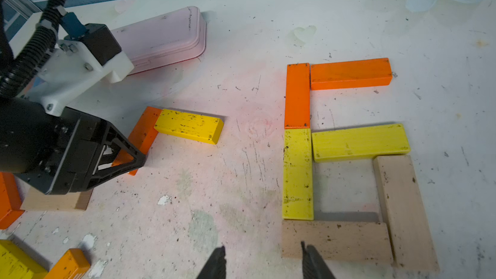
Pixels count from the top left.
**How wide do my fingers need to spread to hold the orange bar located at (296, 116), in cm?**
2.8 cm.

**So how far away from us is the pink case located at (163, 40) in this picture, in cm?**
31.6 cm.

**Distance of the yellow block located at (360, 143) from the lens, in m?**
0.206 m.

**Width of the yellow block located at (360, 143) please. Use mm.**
31 mm.

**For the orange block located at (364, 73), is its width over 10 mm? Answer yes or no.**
Yes.

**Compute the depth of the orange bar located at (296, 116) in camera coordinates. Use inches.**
9.2 in.

